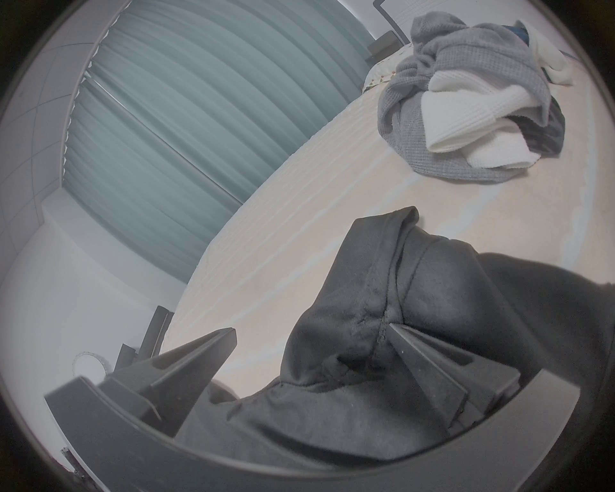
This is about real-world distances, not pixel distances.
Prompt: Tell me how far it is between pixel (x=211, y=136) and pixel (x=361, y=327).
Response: 58.9 inches

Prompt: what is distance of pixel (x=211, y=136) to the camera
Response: 40.3 inches

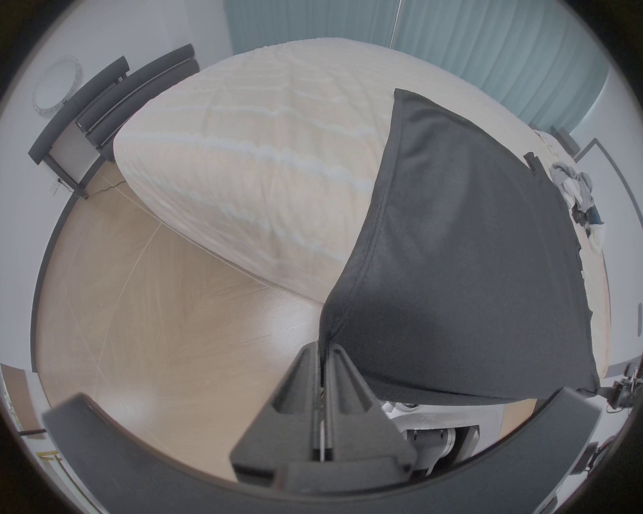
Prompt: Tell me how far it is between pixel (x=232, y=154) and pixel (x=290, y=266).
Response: 6.0 inches

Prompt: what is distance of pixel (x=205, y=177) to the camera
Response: 6.3 inches

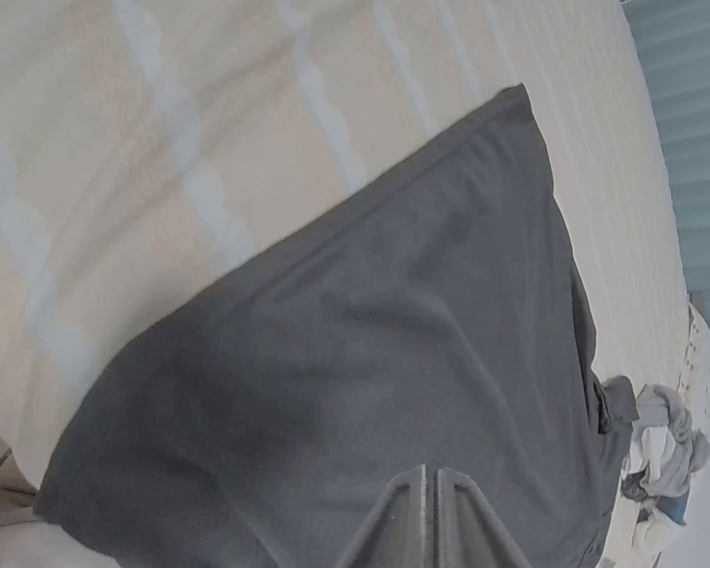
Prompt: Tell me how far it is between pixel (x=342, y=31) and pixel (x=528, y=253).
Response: 8.8 inches

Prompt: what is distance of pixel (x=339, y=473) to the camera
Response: 7.1 inches

